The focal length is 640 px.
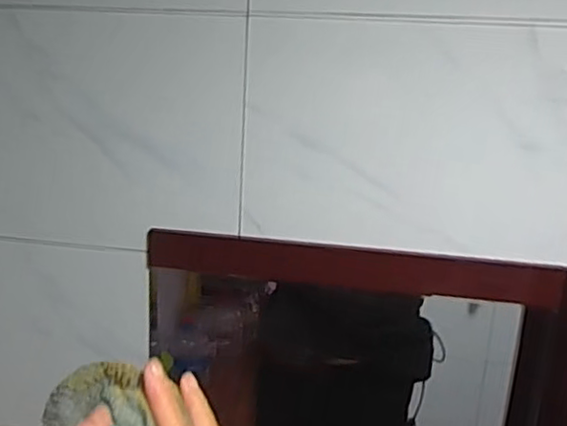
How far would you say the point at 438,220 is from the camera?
0.790 meters

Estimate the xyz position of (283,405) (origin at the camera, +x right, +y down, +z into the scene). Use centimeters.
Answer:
(-0.5, 47.1, 155.7)

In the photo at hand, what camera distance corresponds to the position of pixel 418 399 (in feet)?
5.552

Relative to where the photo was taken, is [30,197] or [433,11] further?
[30,197]

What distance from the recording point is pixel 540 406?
2.713 feet

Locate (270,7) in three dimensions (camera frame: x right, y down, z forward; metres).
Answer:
(-0.017, -0.234, 0.737)

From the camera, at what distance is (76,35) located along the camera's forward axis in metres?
0.770

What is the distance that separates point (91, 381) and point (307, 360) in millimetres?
1174

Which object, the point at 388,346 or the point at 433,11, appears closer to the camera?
the point at 433,11

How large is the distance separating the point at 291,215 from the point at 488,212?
23.3cm

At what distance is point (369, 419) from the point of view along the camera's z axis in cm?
161.6

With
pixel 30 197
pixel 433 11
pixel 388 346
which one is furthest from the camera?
pixel 388 346

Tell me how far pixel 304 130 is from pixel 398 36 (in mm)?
151

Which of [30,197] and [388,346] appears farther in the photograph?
[388,346]

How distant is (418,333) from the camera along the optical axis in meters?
1.551

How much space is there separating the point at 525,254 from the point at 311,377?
87.0cm

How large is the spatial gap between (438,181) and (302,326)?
78.8 centimetres

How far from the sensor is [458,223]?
2.573ft

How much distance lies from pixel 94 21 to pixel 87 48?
3.3 centimetres

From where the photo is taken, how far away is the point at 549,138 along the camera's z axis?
73.7 cm

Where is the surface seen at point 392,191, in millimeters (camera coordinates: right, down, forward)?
(131, -25, 798)

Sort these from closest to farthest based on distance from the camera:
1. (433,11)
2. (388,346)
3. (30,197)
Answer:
(433,11) → (30,197) → (388,346)

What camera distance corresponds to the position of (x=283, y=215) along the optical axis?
811 mm
